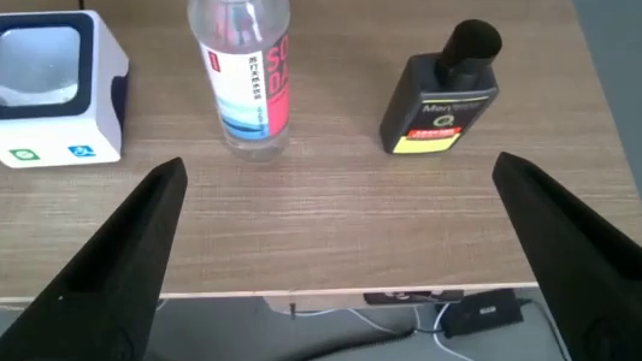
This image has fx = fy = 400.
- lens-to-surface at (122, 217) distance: 0.087 meters
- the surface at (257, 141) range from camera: 0.312 meters
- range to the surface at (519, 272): 0.339 meters
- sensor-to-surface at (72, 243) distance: 0.314 meters
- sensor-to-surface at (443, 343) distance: 1.040 meters
